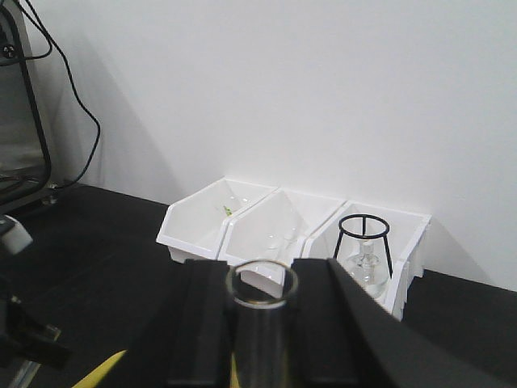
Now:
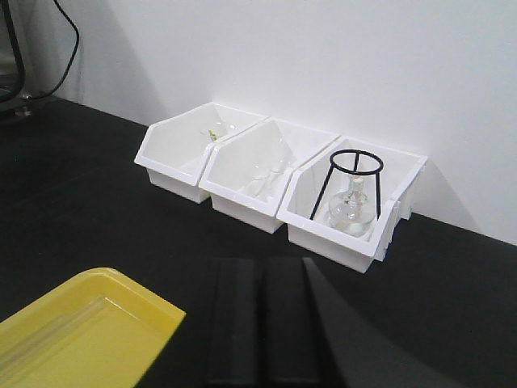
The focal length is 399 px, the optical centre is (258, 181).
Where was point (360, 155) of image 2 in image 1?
[367, 219]
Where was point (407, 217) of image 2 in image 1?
[420, 275]
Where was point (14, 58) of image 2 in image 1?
[41, 152]
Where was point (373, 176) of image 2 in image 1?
[381, 239]
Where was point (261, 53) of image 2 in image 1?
[266, 133]
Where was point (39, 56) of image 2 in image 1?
[63, 149]
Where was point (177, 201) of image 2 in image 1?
hidden
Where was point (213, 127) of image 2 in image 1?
[227, 201]
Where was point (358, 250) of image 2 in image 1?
hidden
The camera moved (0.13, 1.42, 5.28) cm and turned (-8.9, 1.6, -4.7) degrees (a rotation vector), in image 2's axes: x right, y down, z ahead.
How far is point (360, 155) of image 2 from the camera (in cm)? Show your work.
Match in image 1: (367, 219)
Lens distortion: small
Corrected for the turn = (367, 219) rotated by (8.9, -1.6, 4.7) degrees = (354, 165)
Parallax in y = 165 − 155 = 10 px
Pixels from centre = 165 − 181 = -16 px
Depth = (focal length × move down − pixels from centre × move ahead) / parallax = (399 × 1.42 − (-16) × 5.28) / 10 = (566.58 − (-84.48)) / 10 = 651.06 / 10 = 65.1 cm
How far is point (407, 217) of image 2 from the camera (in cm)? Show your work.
Match in image 1: (420, 275)
Lens distortion: small
Corrected for the turn = (420, 275) rotated by (8.9, -1.6, 4.7) degrees = (398, 223)
Parallax in x = 398 − 407 = -9 px, too small to triangulate
Depth ≈ 69.4 cm
